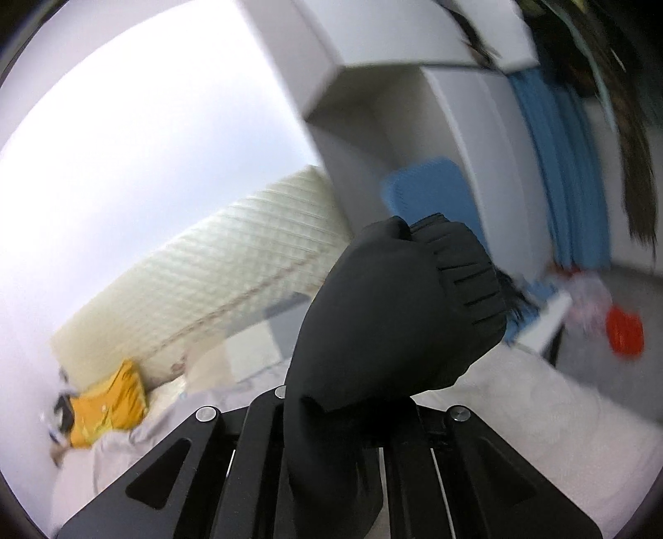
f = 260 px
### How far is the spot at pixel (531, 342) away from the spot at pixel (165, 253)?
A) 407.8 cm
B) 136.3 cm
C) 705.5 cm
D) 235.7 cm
B

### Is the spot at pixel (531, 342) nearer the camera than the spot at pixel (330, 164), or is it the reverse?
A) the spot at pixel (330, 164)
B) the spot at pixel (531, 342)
B

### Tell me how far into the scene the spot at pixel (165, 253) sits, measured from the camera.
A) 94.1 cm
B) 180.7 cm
A

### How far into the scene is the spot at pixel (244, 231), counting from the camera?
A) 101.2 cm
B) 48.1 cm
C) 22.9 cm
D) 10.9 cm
A

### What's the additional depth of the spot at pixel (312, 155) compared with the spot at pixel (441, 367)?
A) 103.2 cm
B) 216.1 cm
A

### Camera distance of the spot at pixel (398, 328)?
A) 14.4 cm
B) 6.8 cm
B

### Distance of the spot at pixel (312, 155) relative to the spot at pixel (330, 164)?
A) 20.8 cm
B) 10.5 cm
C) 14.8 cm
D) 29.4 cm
B

